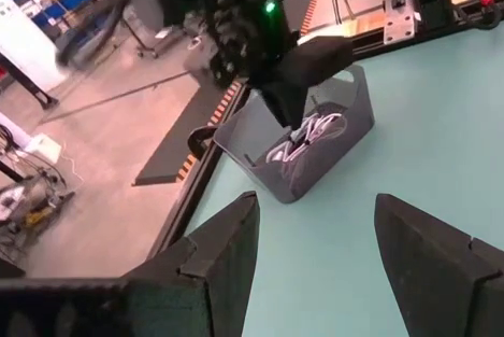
**Could you work out how far sideways the hand must move to line up with the bin at <341, 126>?
A. left by 2.3 inches
B. right by 2.3 inches**
B

**how much further forward from the fingertips to the bin at <341, 126>
A. 6.8 inches
B. 12.9 inches**
B

